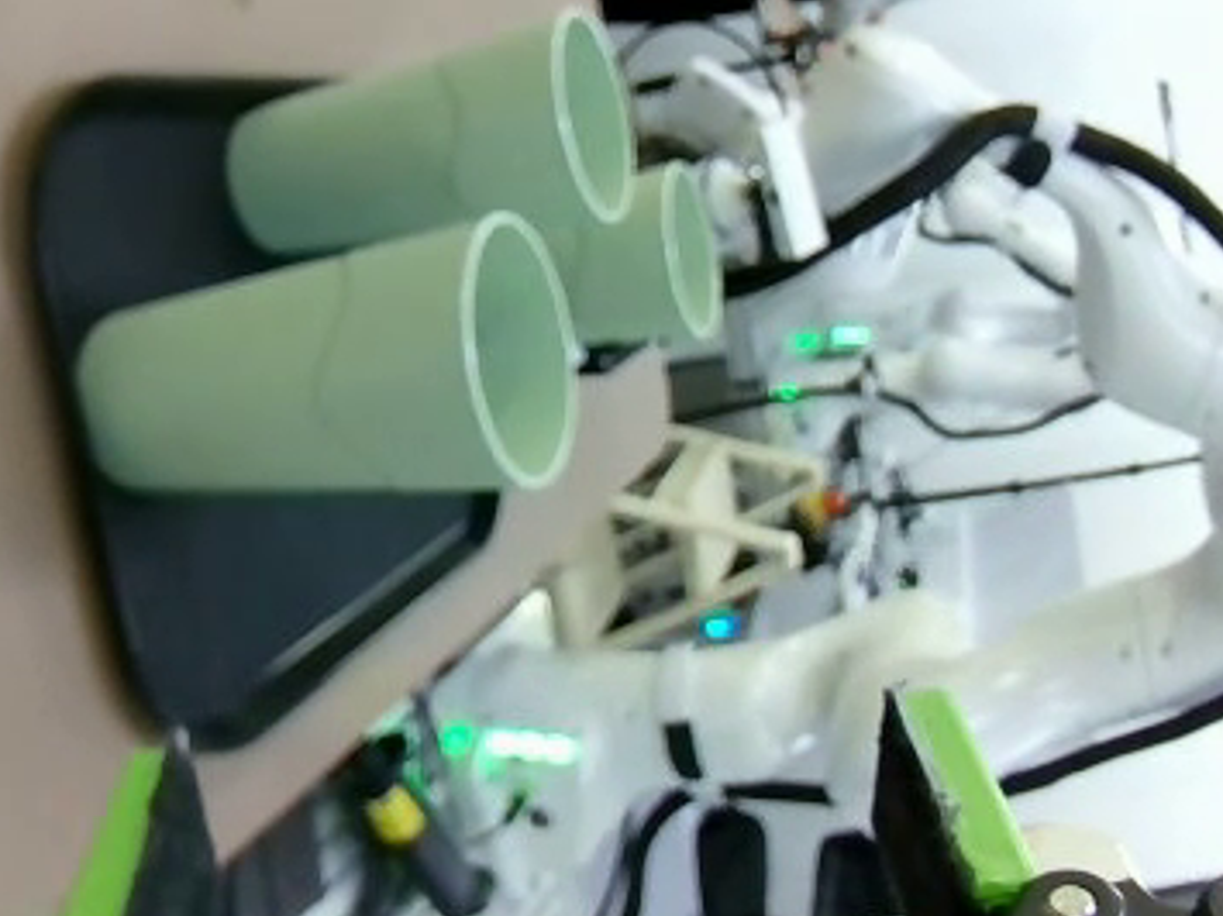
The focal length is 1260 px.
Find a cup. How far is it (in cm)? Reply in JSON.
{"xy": [394, 366], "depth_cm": 36.5}
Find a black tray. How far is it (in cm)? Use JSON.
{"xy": [242, 594], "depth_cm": 50.4}
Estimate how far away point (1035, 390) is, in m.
2.206
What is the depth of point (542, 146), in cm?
46.0
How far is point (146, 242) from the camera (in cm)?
48.1
